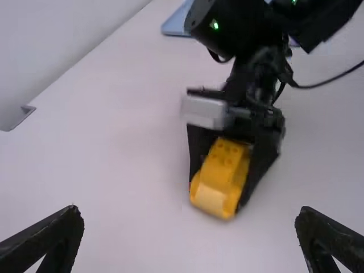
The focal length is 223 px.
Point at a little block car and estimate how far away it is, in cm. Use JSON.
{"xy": [225, 165], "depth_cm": 23.7}
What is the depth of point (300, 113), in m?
0.352
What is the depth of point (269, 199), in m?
0.262
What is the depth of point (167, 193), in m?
0.278
